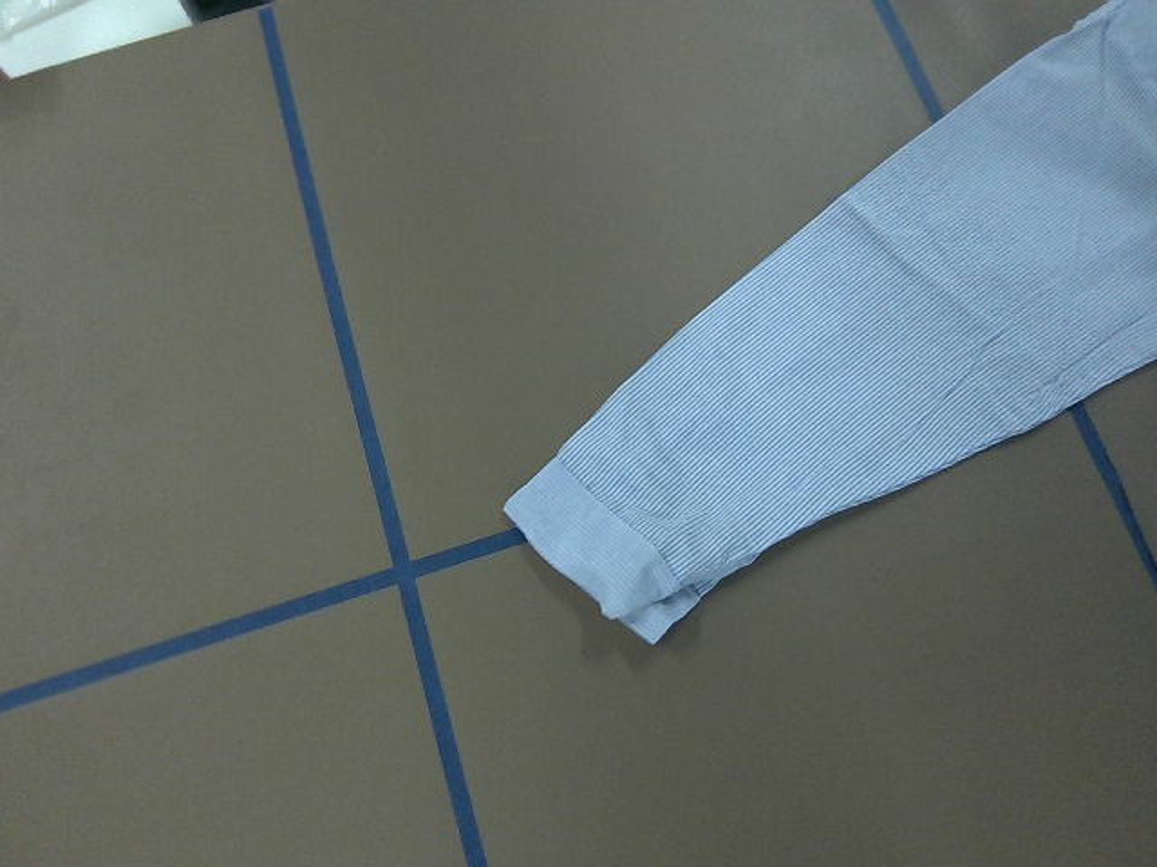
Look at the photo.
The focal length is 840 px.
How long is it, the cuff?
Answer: approx. 0.113m
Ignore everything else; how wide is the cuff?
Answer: approx. 0.043m
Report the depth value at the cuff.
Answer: approx. 0.459m
